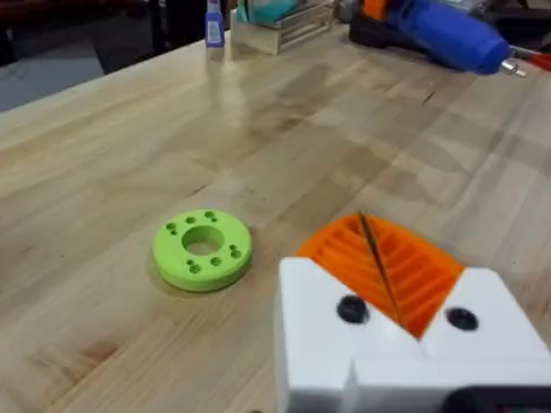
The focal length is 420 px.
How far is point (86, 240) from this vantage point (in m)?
0.394

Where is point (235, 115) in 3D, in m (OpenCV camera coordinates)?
(-0.056, -0.129, 0.591)

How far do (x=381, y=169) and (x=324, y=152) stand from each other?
0.074m

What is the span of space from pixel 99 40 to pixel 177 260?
2.930 m

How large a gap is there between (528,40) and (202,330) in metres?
0.911

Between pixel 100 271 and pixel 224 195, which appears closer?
pixel 100 271

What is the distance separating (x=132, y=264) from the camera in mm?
375

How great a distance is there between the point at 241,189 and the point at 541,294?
0.303m

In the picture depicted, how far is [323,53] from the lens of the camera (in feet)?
2.549

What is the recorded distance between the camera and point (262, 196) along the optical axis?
0.459 m

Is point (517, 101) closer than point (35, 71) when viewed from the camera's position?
Yes

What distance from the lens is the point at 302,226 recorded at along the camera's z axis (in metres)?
0.426

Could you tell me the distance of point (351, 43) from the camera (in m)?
0.825

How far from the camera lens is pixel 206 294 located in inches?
13.98

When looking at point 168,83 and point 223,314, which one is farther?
point 168,83

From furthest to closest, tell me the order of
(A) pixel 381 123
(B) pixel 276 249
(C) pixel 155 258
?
(A) pixel 381 123 → (B) pixel 276 249 → (C) pixel 155 258

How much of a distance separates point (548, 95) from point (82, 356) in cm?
75.9

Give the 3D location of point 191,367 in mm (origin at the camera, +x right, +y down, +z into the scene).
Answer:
(-62, 119, 305)

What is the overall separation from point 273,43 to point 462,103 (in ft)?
1.093

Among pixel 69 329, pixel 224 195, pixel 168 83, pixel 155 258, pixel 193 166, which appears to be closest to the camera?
pixel 69 329

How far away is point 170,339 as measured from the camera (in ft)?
1.054

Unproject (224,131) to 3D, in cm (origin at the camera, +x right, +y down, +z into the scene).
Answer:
(-6.8, -10.0, 55.5)

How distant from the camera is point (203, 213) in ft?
1.318
